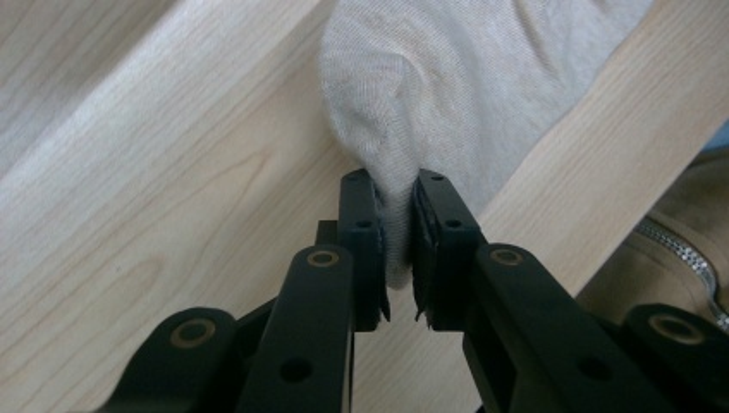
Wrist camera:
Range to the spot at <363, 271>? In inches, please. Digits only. 3.2
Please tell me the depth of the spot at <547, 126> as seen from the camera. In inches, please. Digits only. 5.2
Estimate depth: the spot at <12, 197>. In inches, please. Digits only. 4.3
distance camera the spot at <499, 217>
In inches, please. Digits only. 5.5
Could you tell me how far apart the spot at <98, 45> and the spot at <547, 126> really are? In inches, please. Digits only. 5.8
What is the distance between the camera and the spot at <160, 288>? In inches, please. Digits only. 4.7
